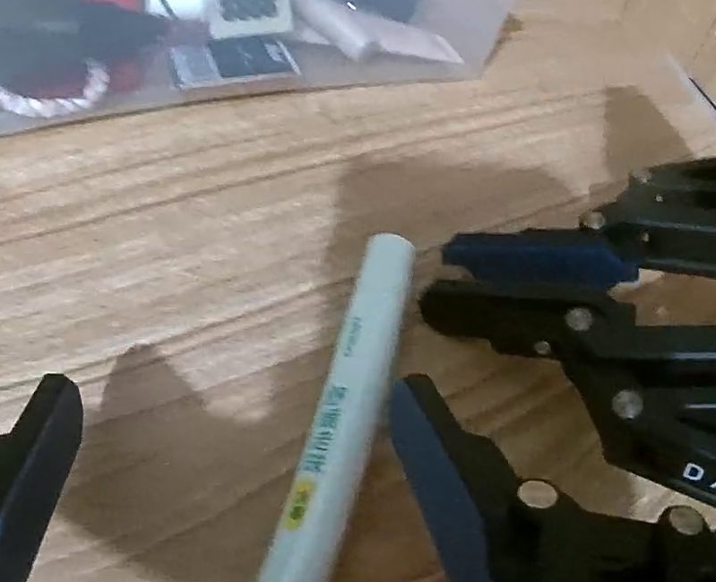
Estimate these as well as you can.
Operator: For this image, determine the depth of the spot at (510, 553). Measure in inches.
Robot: 3 in
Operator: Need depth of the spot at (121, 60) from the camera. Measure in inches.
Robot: 6 in
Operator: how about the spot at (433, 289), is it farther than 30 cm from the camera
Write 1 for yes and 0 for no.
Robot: 0
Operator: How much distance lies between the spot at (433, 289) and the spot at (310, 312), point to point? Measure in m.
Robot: 0.04 m
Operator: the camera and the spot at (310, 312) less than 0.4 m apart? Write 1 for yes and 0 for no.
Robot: 1
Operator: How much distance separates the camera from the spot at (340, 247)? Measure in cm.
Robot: 18 cm
